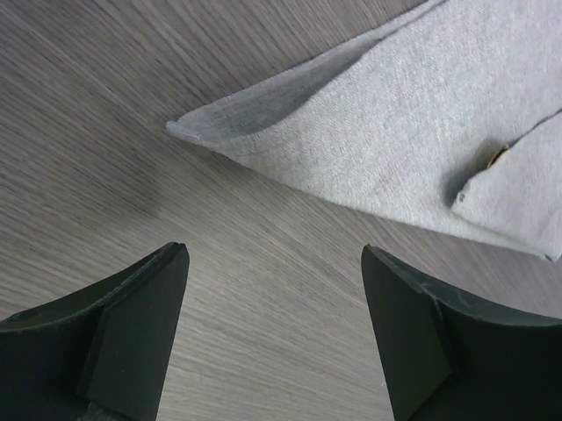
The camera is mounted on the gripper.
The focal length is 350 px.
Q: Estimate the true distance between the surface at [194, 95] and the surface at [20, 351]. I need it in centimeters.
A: 13.1 cm
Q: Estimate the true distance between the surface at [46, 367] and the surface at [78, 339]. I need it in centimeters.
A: 0.9 cm
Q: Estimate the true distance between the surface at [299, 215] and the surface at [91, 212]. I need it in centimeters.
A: 11.1 cm
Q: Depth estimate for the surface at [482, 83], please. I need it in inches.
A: 10.0 in
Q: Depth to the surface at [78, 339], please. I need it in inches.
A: 2.7 in
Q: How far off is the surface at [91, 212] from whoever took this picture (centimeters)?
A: 15.3 cm
